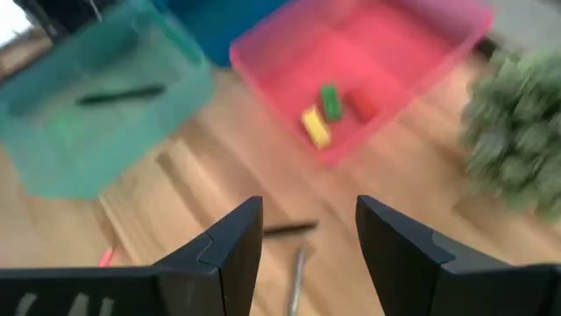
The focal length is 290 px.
Query: Turn this photo upside down. Is the gripper then to the right or left of the red eraser at pixel (359, 102)?
Result: Right.
Query: Suppose the picture were reflected as in a mirror. Where would the red eraser at pixel (359, 102) sit relative to the gripper, right or left?
Result: Left.
